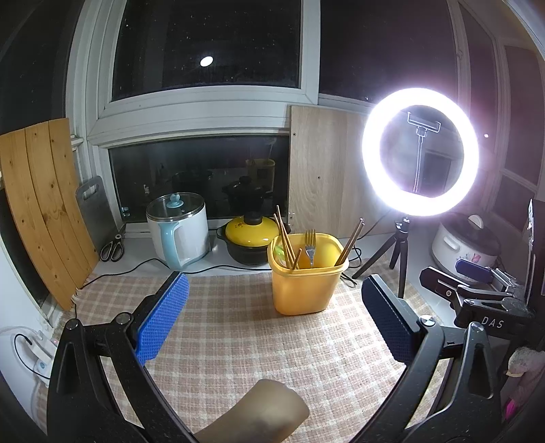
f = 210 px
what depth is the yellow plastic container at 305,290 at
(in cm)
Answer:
about 36.2 cm
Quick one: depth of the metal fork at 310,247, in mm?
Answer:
about 442 mm
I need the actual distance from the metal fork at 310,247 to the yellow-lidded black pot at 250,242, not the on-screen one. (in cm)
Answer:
about 15.0 cm
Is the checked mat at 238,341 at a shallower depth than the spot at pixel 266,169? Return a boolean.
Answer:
true
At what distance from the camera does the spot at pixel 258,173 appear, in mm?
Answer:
about 682 mm
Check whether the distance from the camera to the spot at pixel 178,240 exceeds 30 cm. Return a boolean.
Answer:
true
